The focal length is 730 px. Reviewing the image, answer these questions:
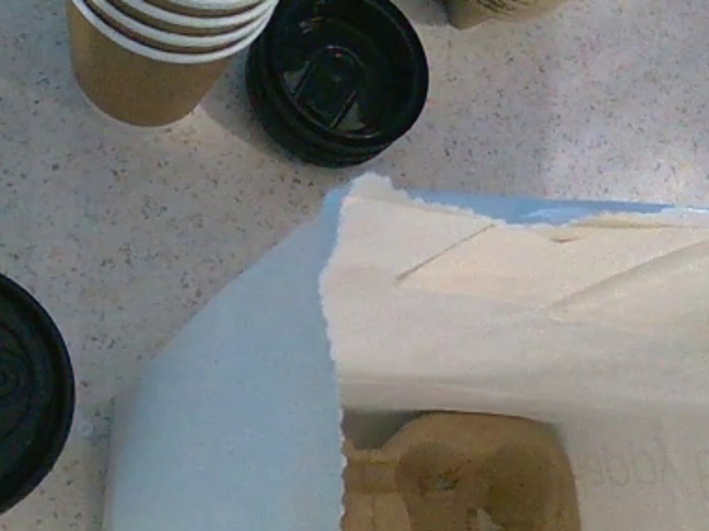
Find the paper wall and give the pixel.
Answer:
(216, 431)

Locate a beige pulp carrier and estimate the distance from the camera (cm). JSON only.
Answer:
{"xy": [466, 515], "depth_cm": 31.9}

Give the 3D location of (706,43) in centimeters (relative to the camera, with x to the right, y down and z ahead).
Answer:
(25.6, -16.0, 55.9)

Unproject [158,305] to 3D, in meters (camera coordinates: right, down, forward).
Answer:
(-0.094, 0.019, 0.341)

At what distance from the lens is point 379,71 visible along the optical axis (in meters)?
0.397

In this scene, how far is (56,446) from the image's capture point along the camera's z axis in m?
0.220

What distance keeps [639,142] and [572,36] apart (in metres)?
0.083

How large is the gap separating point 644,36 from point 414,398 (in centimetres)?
37.4

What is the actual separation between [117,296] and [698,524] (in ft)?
0.847

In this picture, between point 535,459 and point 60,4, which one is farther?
point 60,4

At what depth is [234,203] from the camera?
37.2 cm

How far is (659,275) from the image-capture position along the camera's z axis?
5.52 inches

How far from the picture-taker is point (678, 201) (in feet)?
1.644

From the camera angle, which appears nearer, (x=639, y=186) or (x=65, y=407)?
(x=65, y=407)

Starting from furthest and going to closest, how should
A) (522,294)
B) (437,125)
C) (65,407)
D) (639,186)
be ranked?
(639,186) > (437,125) > (65,407) > (522,294)

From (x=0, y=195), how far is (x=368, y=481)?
21.0cm

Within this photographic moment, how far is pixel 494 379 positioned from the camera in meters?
0.245

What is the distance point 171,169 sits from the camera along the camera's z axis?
363 mm

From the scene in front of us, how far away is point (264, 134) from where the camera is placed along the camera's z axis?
15.34 inches
